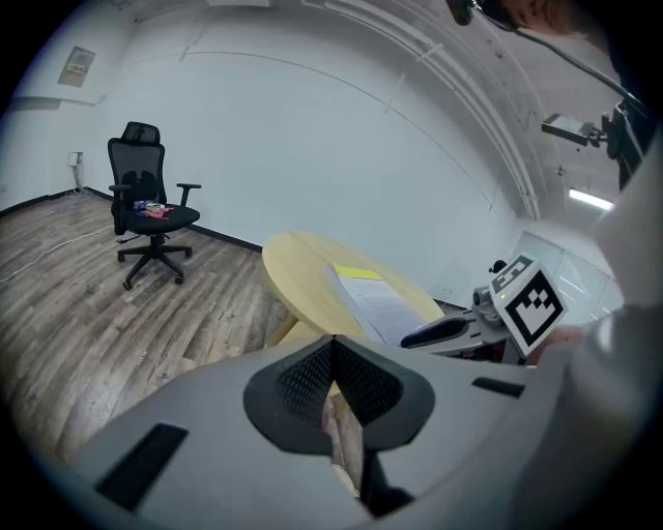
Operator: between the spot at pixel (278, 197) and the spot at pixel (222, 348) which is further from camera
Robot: spot at pixel (278, 197)
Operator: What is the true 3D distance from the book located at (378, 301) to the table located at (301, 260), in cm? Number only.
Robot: 19.4
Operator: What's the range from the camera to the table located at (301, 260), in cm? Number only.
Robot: 36.2
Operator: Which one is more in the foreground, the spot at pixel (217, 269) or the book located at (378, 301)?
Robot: book located at (378, 301)
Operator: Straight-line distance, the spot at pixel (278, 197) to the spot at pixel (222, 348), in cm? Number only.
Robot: 144.7
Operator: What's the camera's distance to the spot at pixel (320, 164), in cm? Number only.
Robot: 146.3
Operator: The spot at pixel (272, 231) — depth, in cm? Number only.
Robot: 170.0
